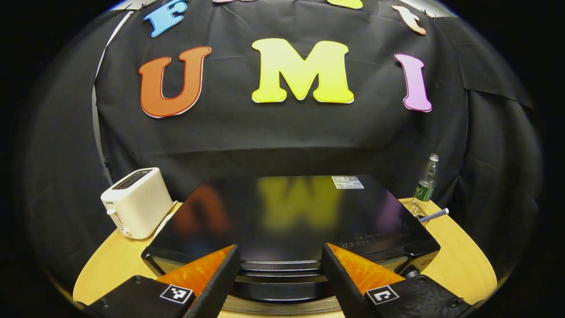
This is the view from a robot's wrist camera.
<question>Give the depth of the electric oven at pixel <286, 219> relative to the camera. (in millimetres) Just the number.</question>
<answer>183</answer>
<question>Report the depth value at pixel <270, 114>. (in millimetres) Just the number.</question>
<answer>528</answer>
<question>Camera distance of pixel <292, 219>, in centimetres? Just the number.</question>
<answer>18.4</answer>
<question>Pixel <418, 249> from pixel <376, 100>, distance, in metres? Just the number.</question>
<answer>0.540</answer>
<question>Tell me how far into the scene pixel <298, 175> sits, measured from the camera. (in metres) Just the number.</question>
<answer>0.563</answer>
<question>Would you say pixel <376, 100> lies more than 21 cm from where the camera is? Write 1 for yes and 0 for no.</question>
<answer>1</answer>
